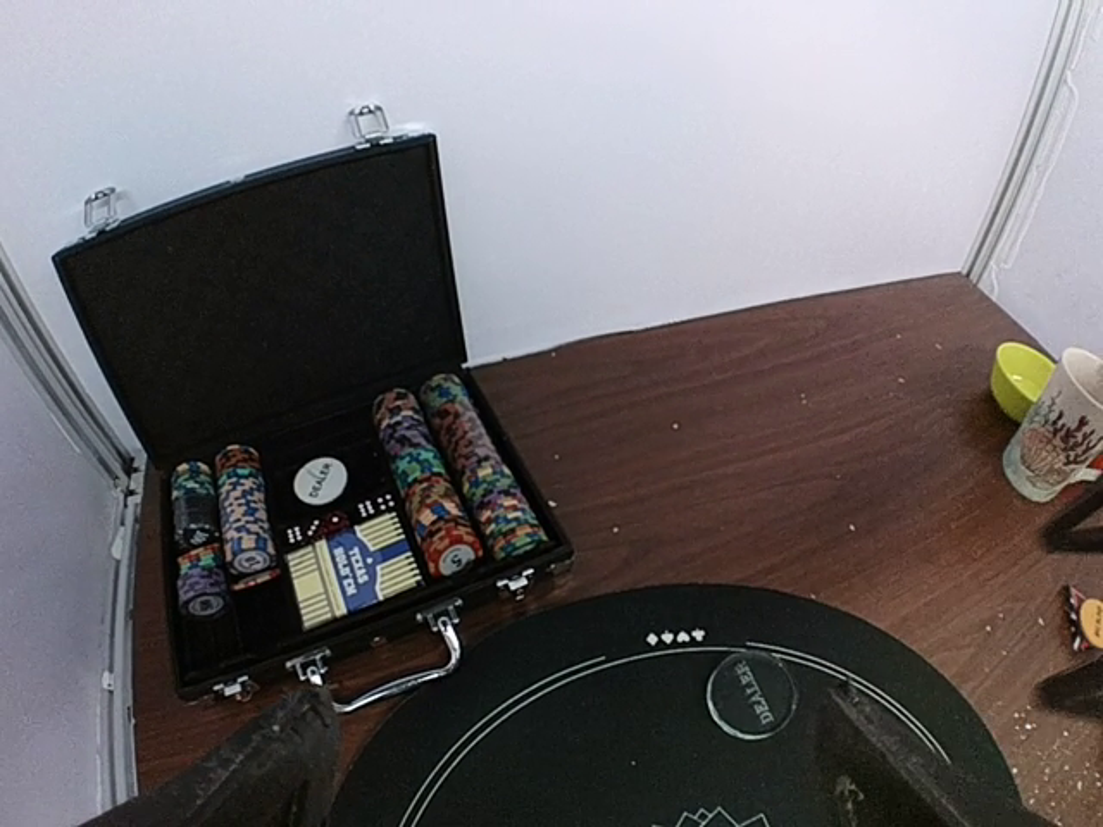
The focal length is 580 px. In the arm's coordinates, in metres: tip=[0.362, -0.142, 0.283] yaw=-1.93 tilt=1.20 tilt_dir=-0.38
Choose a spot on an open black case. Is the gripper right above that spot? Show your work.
Open black case: pixel (261, 310)
Where the gripper would land: below the image
Offset right in the image ≈ -0.234 m
Offset up in the image ≈ 0.311 m
Image right, in the arm's axes = (cos(yaw), sin(yaw)) = (cos(-1.93), sin(-1.93)) = (-0.352, -0.936)
Image up, in the arm's axes = (-sin(yaw), cos(yaw)) = (0.936, -0.352)
Move = offset right × image right + offset up × image up = -0.234 × (-0.352, -0.936) + 0.311 × (0.936, -0.352) = (0.373, 0.110) m
Goal = tip + move = (0.362, -0.142) + (0.373, 0.110) = (0.735, -0.032) m
Length of the move = √(0.373² + 0.110²) = 0.389 m
Lined up (within 0.02 m)? 0.389 ≥ 0.02, so no
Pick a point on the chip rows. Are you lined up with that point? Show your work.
Chip rows: pixel (474, 464)
Where the gripper would land: below the image
Offset right in the image ≈ -0.067 m
Offset up in the image ≈ 0.247 m
Image right, in the arm's axes = (cos(yaw), sin(yaw)) = (cos(-1.93), sin(-1.93)) = (-0.352, -0.936)
Image up, in the arm's axes = (-sin(yaw), cos(yaw)) = (0.936, -0.352)
Move = offset right × image right + offset up × image up = -0.067 × (-0.352, -0.936) + 0.247 × (0.936, -0.352) = (0.255, -0.024) m
Goal = tip + move = (0.362, -0.142) + (0.255, -0.024) = (0.617, -0.166) m
Length of the move = √(0.255² + (-0.024)²) = 0.256 m
Lined up (within 0.02 m)? 0.256 ≥ 0.02, so no
